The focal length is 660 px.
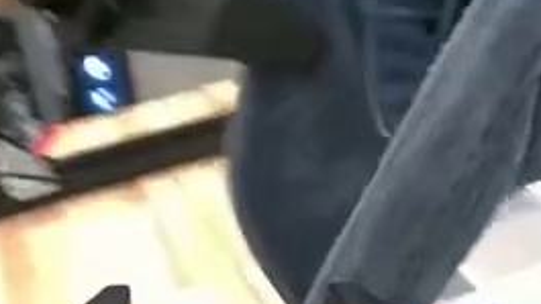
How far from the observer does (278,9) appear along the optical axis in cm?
20.9

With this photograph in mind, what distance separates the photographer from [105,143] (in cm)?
81.2

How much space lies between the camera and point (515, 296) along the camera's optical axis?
0.358 meters

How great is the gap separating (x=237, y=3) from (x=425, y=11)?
56 mm

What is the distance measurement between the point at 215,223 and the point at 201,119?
0.218 m

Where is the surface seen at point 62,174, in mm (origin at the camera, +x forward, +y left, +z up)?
(746, 243, -25)

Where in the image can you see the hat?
(509, 68)

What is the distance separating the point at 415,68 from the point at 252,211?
0.070m

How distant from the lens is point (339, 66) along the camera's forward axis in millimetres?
209

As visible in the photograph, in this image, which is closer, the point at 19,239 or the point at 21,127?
the point at 19,239

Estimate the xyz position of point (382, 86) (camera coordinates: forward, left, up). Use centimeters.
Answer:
(19.4, -3.1, 1.8)

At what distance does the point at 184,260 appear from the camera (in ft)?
2.057

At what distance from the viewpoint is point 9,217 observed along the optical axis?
2.335 feet

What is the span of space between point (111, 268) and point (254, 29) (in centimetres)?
46.3

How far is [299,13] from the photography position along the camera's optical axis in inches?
8.29

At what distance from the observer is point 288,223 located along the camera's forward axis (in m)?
0.219

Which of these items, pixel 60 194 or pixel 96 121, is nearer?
pixel 60 194
